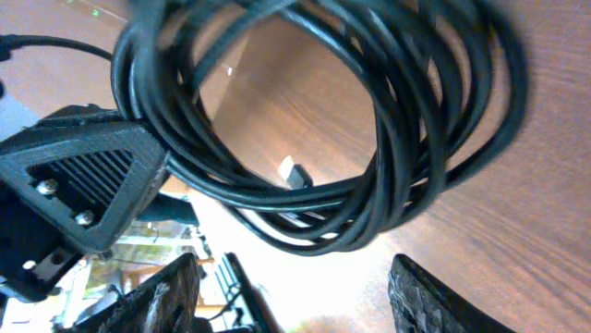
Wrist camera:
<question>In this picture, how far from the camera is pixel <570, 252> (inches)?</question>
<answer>~9.8 inches.</answer>
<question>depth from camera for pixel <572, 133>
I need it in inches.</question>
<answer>~10.4 inches.</answer>
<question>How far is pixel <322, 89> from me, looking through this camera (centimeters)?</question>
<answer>~53.4 centimeters.</answer>
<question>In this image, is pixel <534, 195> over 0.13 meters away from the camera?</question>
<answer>Yes.</answer>
